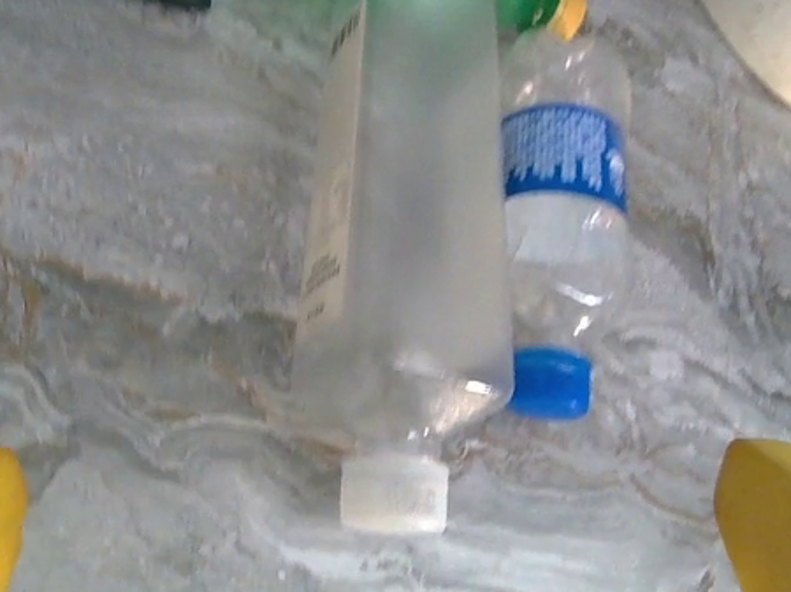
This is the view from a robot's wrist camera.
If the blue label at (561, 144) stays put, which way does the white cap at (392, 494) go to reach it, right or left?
right
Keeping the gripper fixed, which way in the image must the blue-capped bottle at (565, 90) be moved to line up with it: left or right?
left
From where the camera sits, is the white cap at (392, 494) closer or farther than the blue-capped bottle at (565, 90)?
closer
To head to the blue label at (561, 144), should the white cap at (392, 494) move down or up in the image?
up
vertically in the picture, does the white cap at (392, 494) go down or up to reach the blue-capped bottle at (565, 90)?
up
